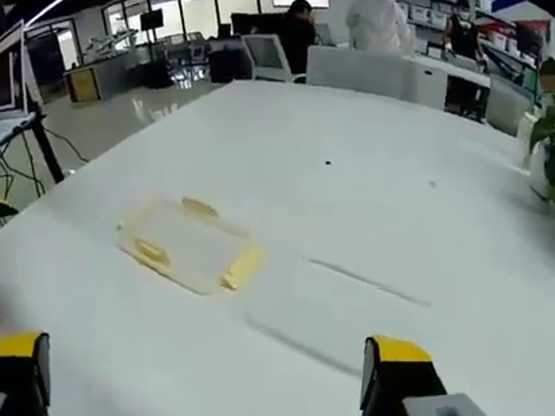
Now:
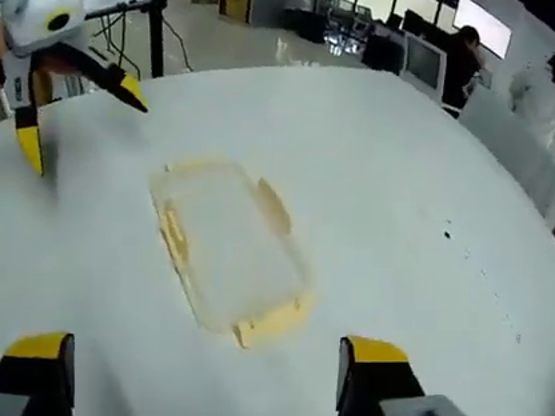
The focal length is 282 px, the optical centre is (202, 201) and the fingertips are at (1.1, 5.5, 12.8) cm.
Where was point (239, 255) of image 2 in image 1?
[197, 245]
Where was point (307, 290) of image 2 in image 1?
[251, 241]
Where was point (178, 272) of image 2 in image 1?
[165, 275]
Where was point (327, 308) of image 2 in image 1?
[273, 245]
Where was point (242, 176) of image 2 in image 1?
[170, 205]
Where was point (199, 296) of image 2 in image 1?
[188, 279]
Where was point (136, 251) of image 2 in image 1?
[132, 279]
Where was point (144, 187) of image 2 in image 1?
[110, 246]
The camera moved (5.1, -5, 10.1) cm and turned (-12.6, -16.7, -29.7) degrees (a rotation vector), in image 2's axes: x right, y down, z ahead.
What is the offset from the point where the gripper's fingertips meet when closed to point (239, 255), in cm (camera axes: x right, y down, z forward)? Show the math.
In image 1: (197, 245)
Lens distortion: small
With the camera's turn undone = (197, 245) rotated by (12.6, 16.7, 29.7) degrees = (271, 198)
Parallax in y = 198 - 255 = -57 px
Pixels from centre = 198 - 201 = -3 px
Depth = (focal length * move down - pixels from centre * move ahead) / parallax = (282 * (-5) - (-3) * 10.1) / (-57) = (-1410 - (-30.3)) / (-57) = -1379.7 / (-57) = 24.2 cm
Right of the camera = (x - centre x) * depth / focal length = (239 - 202) * 24.2 / 282 = 3.2 cm
Down from the camera = (y - centre y) * depth / focal length = (255 - 201) * 24.2 / 282 = 4.6 cm
Offset = (right, down, depth) - fingertips = (3.2, 4.6, 24.2) - (1.1, 5.5, 12.8) = (2.1, -0.9, 11.4) cm
Between the fingers? no
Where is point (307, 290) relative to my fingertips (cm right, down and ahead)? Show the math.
In image 1: (251, 241)
Lens distortion: too large to triangulate
Depth by eye ≈ 22.5 cm
Right of the camera ≈ 9.1 cm
Down from the camera ≈ 7.7 cm
Offset = (right, down, depth) - fingertips = (9.1, 7.7, 22.5) - (1.1, 5.5, 12.8) = (8.0, 2.2, 9.7) cm
Between the fingers? no
